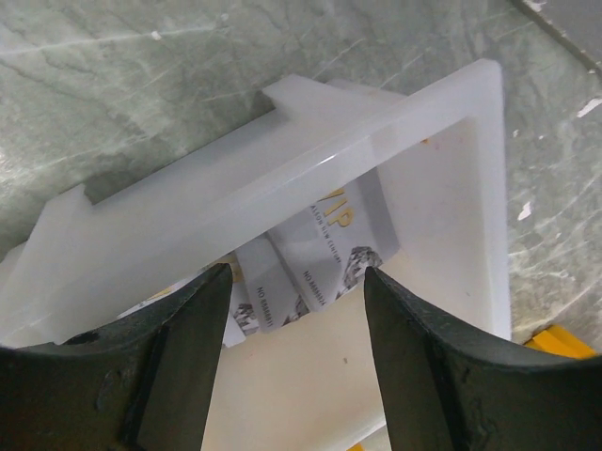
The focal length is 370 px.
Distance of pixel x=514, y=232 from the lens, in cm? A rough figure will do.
25 cm
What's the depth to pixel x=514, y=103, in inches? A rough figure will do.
8 in
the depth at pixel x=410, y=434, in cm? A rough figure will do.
8 cm
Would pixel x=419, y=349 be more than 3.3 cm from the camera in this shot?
yes
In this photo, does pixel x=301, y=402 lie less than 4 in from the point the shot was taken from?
no
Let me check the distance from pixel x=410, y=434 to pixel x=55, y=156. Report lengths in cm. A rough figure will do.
14 cm
